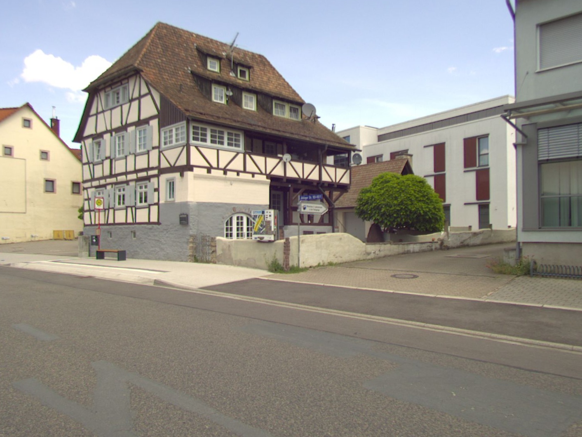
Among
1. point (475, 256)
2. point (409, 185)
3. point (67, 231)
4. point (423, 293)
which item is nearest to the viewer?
point (423, 293)

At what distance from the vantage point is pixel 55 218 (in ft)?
137

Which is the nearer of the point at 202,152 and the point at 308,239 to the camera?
the point at 202,152

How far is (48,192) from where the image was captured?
137ft

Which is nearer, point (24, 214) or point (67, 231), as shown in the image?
point (24, 214)

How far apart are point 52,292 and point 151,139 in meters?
10.1

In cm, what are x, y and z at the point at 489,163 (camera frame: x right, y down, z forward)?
(1723, -464, 3653)

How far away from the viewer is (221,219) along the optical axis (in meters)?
18.3

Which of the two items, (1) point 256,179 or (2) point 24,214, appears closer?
(1) point 256,179

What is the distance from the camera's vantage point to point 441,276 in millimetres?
11756

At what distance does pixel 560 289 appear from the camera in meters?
9.28

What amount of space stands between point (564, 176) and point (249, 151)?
14.2m

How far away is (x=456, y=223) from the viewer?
128 feet

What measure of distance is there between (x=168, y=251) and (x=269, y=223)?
6190 mm

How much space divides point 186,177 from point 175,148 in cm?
147

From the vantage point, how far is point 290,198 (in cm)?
2400

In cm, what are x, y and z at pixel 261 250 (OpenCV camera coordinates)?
(-104, 110, 1435)

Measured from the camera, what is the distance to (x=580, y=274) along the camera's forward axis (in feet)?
35.5

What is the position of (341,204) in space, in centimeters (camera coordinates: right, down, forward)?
(391, -106, 3207)

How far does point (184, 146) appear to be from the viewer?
56.3 feet

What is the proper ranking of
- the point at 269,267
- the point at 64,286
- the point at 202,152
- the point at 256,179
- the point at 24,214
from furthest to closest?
the point at 24,214 > the point at 256,179 > the point at 202,152 > the point at 269,267 > the point at 64,286

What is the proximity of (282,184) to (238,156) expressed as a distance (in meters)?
3.07

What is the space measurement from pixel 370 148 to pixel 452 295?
3977cm
